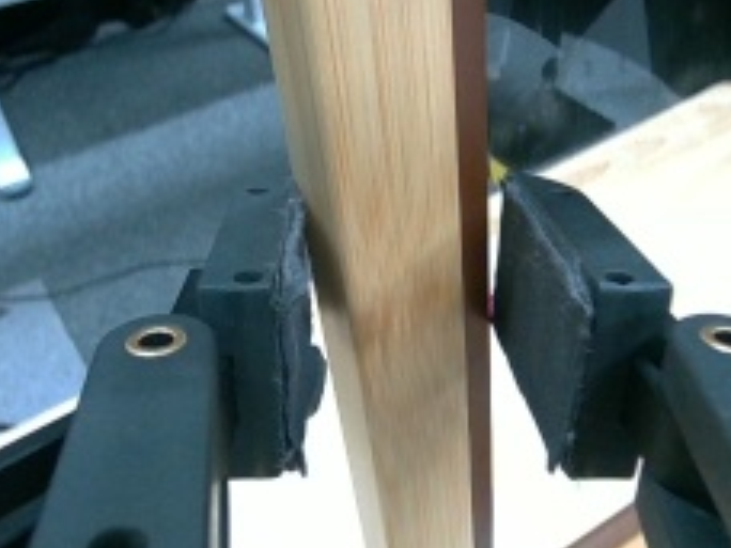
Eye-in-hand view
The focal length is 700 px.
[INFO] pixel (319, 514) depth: 0.273 metres.
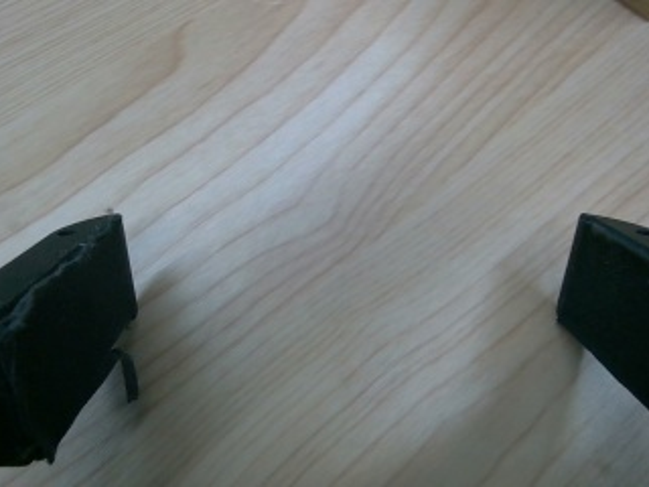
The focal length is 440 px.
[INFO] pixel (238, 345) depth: 0.092 metres.
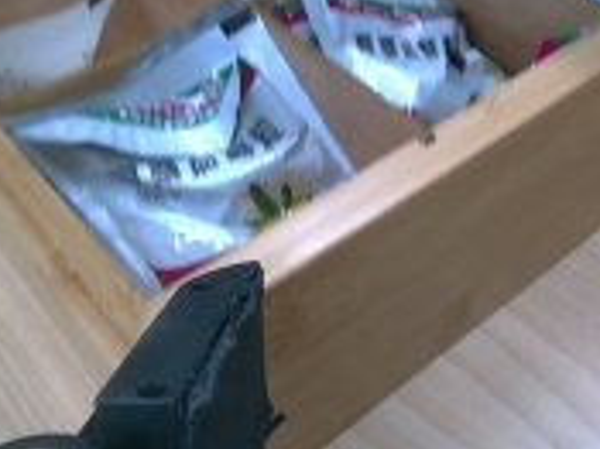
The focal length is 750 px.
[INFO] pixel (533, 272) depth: 0.218 metres.
